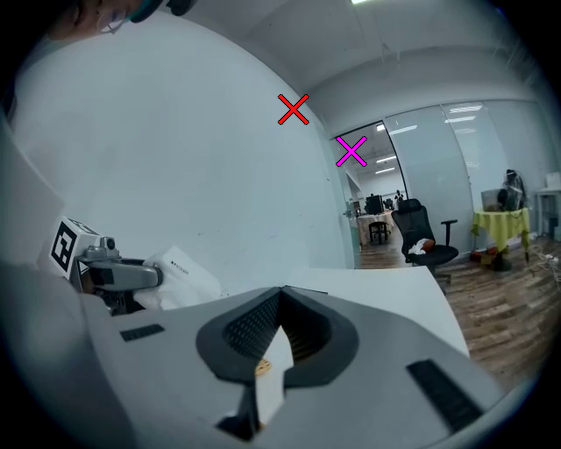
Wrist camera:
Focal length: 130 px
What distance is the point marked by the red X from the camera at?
It's roughly 3.4 ft from the lens.
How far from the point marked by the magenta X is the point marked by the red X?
It's about 9.7 ft.
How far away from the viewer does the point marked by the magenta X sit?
I'd say 10.4 ft.
